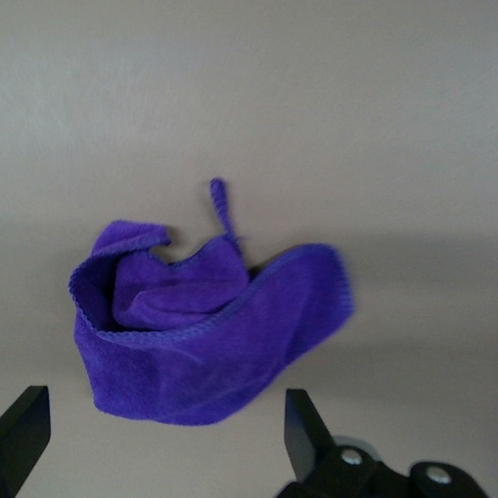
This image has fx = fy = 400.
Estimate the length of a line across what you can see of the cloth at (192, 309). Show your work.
Physical size ≈ 16.4 cm
Edge pixels: (82, 356), (334, 250)
Size in pixels = √((334 - 82)² + (356 - 250)²) = 273 px
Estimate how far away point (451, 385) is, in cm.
25.3
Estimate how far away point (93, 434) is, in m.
0.292
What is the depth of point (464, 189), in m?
0.230
